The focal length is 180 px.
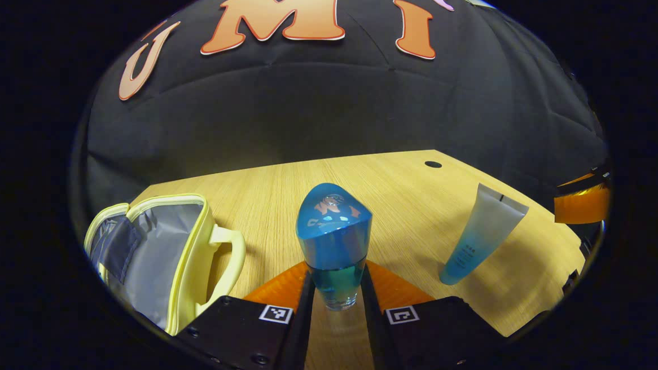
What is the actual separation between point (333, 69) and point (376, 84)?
0.13 m

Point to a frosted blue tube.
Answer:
(482, 232)

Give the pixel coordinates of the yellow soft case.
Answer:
[173,254]

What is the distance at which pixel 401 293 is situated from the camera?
0.271 feet

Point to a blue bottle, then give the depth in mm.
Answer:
(334, 242), 78 mm

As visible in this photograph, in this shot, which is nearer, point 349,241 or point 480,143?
point 349,241

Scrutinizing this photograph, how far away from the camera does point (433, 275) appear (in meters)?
0.17

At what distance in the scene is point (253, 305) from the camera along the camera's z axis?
65mm

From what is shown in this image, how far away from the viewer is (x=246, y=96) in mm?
369

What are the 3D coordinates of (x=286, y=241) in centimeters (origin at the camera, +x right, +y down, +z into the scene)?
(-6.3, 9.4, 24.7)

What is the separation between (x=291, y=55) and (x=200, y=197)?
0.42 metres

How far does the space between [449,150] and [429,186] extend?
42.9 cm

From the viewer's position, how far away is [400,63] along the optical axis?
38.6 cm

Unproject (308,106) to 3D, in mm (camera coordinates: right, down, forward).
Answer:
(-56, -229, 426)

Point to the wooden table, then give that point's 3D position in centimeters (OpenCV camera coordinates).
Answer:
(407, 203), at (14.3, 3.8, 30.5)

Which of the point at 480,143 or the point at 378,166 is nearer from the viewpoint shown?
the point at 378,166

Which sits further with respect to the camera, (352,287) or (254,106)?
(254,106)

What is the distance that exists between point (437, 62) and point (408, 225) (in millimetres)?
617

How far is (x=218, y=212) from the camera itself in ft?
1.02

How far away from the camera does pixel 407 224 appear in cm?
25.7

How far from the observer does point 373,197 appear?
1.088 feet
